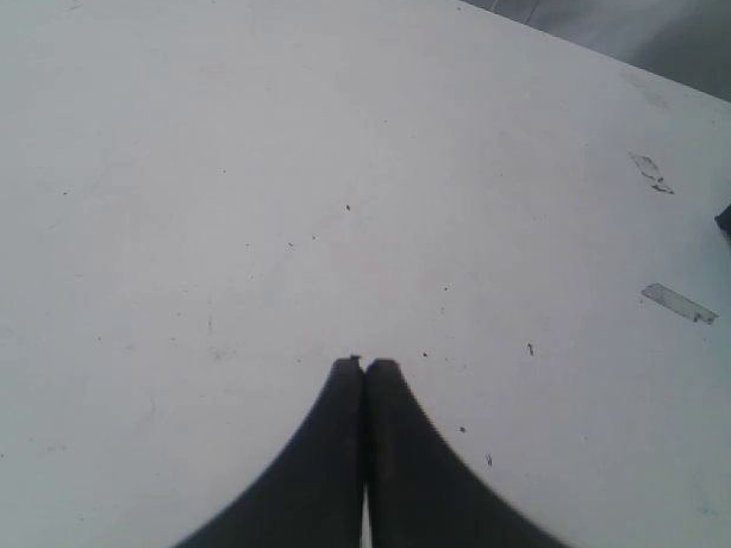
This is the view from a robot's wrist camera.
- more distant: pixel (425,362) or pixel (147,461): pixel (425,362)
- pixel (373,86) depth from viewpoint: 47.9 cm
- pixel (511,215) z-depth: 41.1 cm
